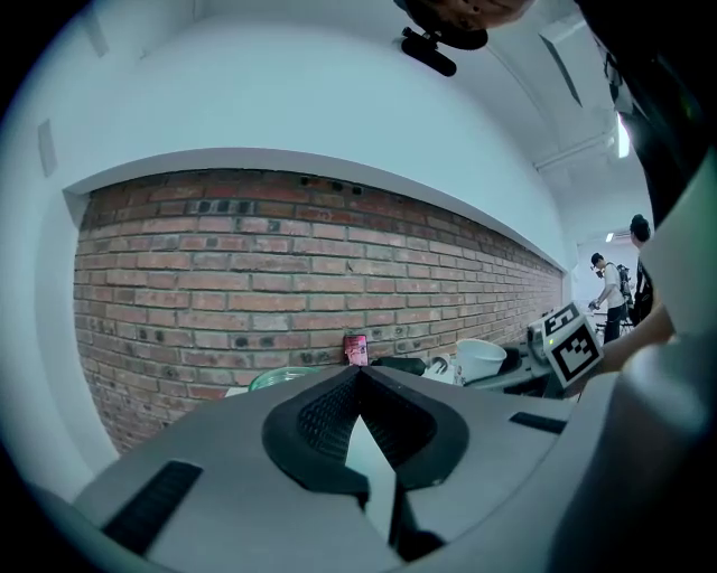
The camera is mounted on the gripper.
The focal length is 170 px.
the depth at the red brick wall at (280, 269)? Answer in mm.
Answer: approximately 488 mm
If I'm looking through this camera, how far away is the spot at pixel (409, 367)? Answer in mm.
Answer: approximately 500 mm
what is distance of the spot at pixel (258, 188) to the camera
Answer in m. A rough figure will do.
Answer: approximately 0.47 m
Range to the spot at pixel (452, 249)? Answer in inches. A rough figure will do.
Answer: approximately 30 in
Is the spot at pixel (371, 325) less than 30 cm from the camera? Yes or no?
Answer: no
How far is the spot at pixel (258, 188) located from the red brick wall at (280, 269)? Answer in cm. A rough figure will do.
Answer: approximately 28 cm
